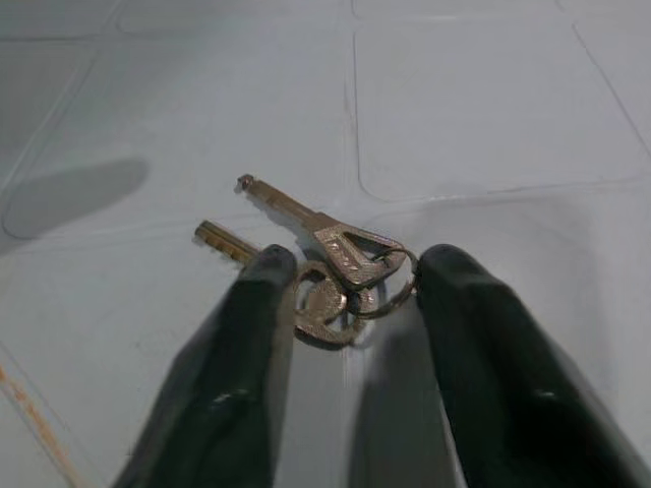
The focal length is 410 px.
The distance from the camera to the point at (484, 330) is 68 mm.
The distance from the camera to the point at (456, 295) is 80 mm.
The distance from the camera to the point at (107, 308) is 108 mm.
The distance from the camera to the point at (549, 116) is 160 mm.
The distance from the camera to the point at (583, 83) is 174 mm.
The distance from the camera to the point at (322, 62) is 177 mm.
